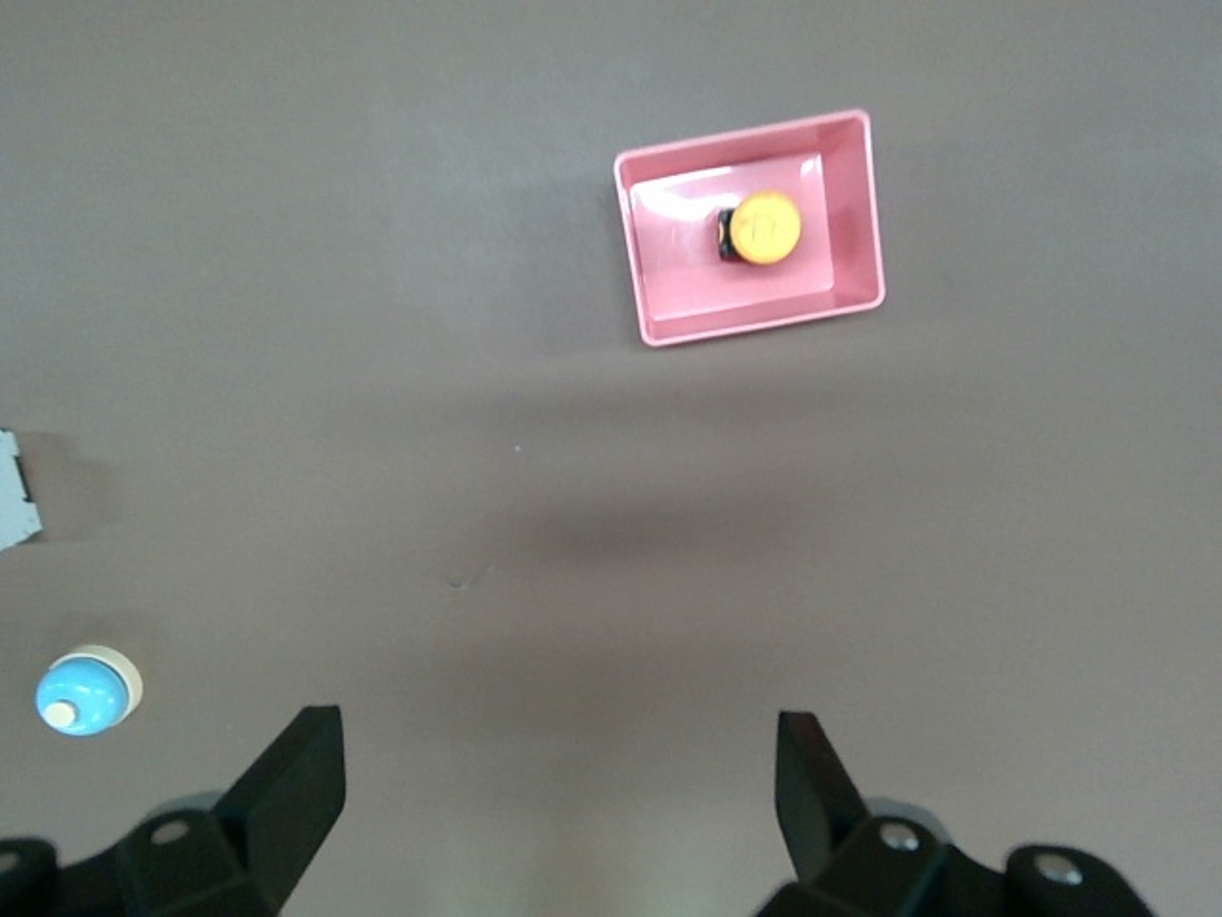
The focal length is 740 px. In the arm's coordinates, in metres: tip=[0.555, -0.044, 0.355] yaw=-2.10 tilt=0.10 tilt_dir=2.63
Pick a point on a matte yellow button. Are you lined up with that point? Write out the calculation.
Matte yellow button: at (766, 224)
Where the gripper would land: (593, 433)
Error right in the picture ≈ 0.099 m
Error up in the picture ≈ 0.132 m
Picture right, in the arm's axes = (cos(yaw), sin(yaw)) = (cos(-2.10), sin(-2.10)) = (-0.505, -0.863)
Picture up, in the arm's axes = (-sin(yaw), cos(yaw)) = (0.863, -0.505)
Move = error right · picture right + error up · picture up = 0.099 · (-0.505, -0.863) + 0.132 · (0.863, -0.505) = (0.064, -0.152) m
Target = tip + move = (0.555, -0.044) + (0.064, -0.152) = (0.619, -0.196) m
Length of the move = √(0.064² + (-0.152)²) = 0.165 m
Lined up (within 0.02 m)? 0.165 ≥ 0.02, so no
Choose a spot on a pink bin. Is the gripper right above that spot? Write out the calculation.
Pink bin: at (694, 295)
Where the gripper would land: (593, 433)
Error right in the picture ≈ 0.069 m
Error up in the picture ≈ 0.095 m
Picture right, in the arm's axes = (cos(yaw), sin(yaw)) = (cos(-2.10), sin(-2.10)) = (-0.505, -0.863)
Picture up, in the arm's axes = (-sin(yaw), cos(yaw)) = (0.863, -0.505)
Move = error right · picture right + error up · picture up = 0.069 · (-0.505, -0.863) + 0.095 · (0.863, -0.505) = (0.047, -0.108) m
Target = tip + move = (0.555, -0.044) + (0.047, -0.108) = (0.602, -0.152) m
Length of the move = √(0.047² + (-0.108)²) = 0.118 m
Lined up (within 0.02 m)? 0.118 ≥ 0.02, so no
